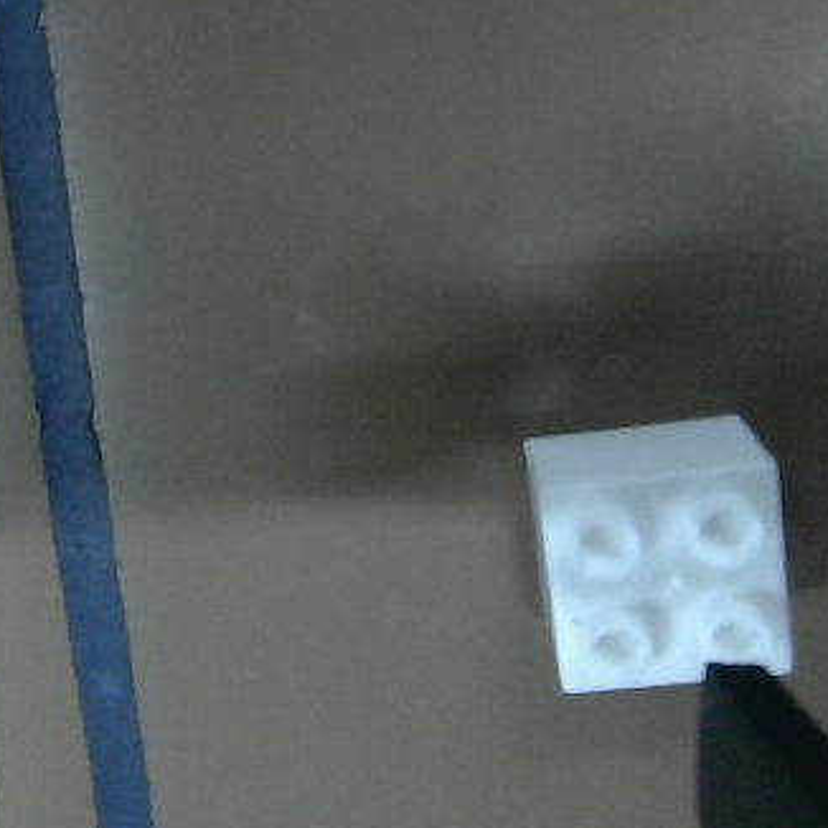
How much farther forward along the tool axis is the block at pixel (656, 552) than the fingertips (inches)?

0.2 in.

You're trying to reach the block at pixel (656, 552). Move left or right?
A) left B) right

B

